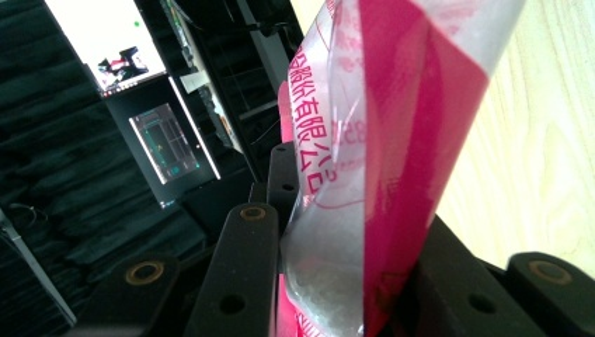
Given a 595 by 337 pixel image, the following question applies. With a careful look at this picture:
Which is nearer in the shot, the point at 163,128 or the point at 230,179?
the point at 163,128

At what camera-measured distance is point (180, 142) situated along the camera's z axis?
175.7 centimetres

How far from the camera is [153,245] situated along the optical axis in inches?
89.17

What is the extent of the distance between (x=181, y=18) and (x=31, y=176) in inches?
63.42

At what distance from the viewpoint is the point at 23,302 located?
2.024 m

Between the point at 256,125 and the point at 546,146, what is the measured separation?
1768 mm

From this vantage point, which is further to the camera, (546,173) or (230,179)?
(230,179)

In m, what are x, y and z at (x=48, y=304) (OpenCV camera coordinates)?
(-1.704, 0.924, 2.069)

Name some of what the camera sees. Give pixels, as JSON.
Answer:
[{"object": "bag", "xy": [393, 141]}]

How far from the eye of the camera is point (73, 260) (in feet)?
6.905

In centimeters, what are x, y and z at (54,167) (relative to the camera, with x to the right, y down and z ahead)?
(-159.5, -0.7, 197.8)

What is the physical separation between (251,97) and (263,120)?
0.263 m

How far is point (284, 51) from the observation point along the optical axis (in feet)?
5.268

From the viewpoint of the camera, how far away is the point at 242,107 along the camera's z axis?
6.809 ft

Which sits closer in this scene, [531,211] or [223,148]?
[531,211]

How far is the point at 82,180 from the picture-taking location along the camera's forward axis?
2.038m

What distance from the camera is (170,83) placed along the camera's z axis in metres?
1.670

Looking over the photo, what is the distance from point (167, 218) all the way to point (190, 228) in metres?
0.180
